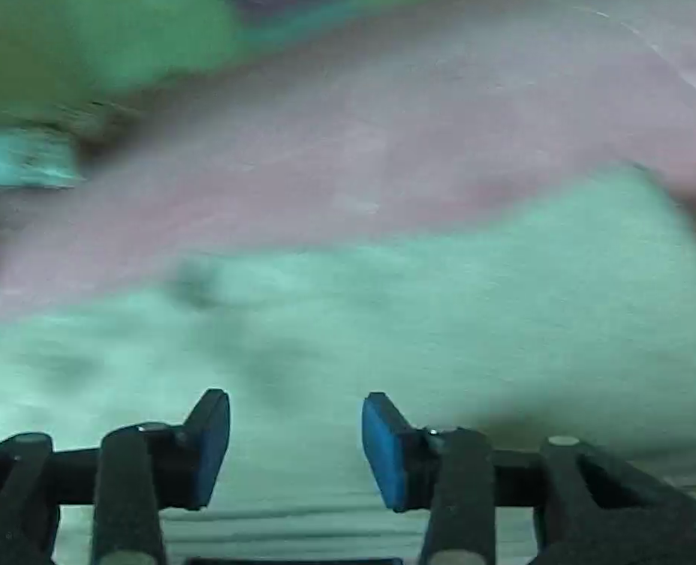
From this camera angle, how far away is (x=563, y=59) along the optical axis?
51.0cm

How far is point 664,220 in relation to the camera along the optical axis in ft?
0.82

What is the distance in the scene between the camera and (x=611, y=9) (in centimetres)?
60.6

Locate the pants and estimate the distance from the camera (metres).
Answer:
(422, 311), 0.279 metres

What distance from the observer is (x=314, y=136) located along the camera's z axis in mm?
589

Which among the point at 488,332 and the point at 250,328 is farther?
the point at 250,328

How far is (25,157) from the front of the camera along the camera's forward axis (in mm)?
920

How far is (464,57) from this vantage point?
2.080 ft

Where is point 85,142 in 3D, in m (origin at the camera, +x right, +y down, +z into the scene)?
(-0.515, -0.280, 1.001)

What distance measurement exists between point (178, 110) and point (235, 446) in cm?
96.1

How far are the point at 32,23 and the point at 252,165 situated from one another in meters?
1.52

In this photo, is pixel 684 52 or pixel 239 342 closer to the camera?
pixel 239 342

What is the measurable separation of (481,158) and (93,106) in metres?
0.99

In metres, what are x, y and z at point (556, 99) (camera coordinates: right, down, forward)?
(0.181, -0.155, 0.441)

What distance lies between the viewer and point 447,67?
2.042ft

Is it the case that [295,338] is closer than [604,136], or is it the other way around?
[295,338]

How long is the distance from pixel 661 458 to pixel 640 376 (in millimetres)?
40

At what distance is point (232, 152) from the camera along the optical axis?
0.65 metres
